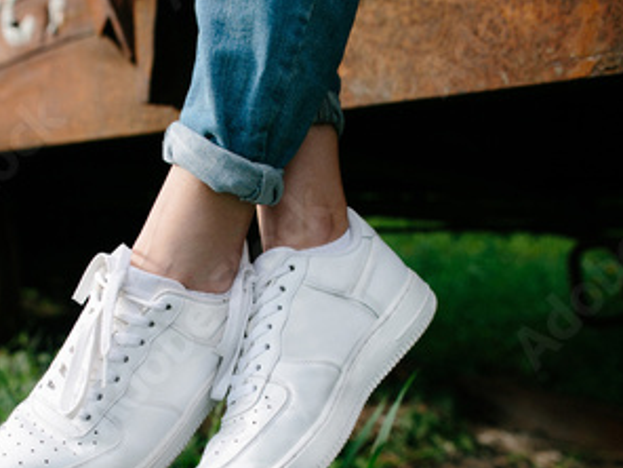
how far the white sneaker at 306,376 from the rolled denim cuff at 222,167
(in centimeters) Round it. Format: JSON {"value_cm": 17}
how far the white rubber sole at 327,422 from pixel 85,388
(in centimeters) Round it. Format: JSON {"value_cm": 18}
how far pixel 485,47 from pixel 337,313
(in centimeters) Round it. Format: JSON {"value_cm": 22}
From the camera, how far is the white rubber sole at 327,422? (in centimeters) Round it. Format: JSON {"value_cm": 51}
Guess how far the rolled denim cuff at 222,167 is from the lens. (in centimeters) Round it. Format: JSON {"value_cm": 46}
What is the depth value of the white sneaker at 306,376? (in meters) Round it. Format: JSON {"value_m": 0.52}
